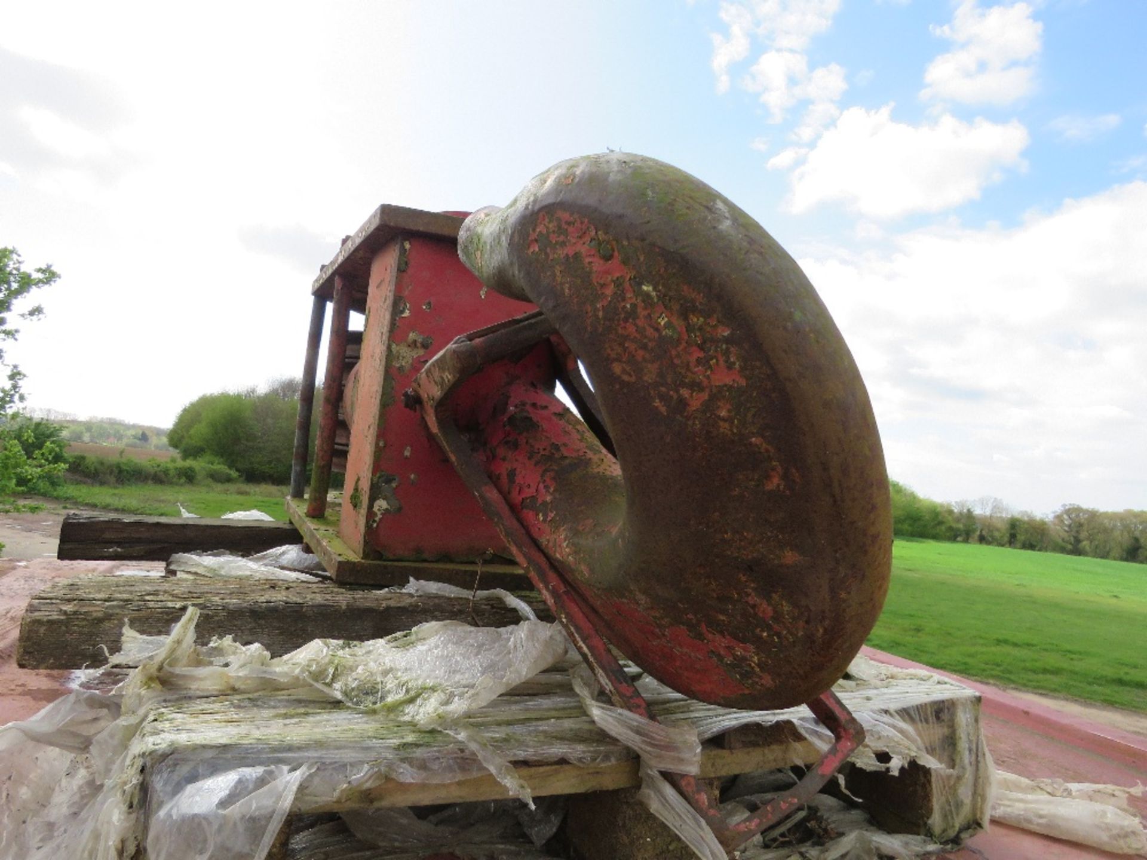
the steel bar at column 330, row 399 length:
0.45m.
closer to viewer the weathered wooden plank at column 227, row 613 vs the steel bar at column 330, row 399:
The weathered wooden plank.
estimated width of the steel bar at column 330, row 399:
0.03m.
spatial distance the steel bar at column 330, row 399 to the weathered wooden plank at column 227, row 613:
0.63m.
